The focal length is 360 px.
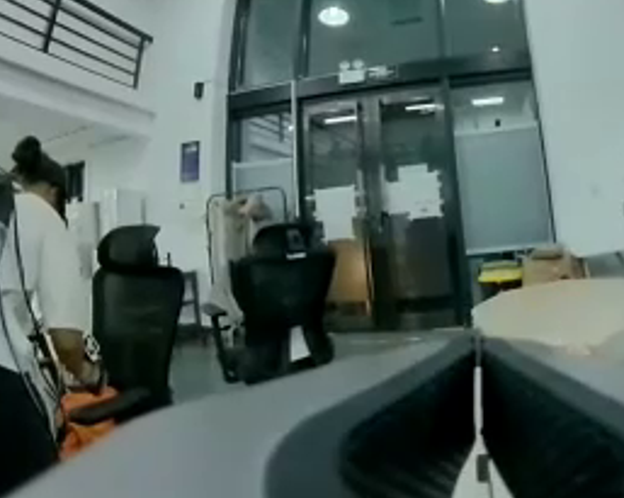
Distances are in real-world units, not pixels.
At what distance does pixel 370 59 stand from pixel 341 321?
9.067 ft

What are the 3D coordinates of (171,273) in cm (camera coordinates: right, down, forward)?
(-48.4, 9.1, 137.0)

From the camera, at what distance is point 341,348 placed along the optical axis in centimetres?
347.1

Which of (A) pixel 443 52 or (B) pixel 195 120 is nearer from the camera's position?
(A) pixel 443 52

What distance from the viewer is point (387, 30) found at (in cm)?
350.1

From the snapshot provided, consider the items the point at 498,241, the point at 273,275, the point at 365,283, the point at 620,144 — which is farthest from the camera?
the point at 365,283

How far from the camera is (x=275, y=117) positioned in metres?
4.146

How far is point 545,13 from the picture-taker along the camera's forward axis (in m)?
2.438

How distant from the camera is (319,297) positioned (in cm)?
192.7

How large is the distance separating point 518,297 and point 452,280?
291.2 centimetres

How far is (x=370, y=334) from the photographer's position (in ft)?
12.244

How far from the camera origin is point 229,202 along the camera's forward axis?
3.957 meters

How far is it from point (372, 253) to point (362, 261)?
0.407 feet

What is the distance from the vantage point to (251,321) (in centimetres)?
181.0

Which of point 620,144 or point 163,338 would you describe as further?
point 620,144

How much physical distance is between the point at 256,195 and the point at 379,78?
170.5 cm

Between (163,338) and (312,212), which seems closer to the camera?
(163,338)

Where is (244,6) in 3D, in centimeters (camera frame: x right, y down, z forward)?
(-108.9, -295.6, 430.1)

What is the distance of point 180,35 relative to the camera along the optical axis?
432.4cm

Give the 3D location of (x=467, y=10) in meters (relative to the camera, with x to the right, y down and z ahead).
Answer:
(1.442, -2.477, 3.053)

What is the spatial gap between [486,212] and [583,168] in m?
1.004

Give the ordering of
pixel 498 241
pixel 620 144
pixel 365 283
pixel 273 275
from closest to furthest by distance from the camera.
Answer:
pixel 273 275 → pixel 620 144 → pixel 498 241 → pixel 365 283

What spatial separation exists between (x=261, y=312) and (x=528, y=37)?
3.362m
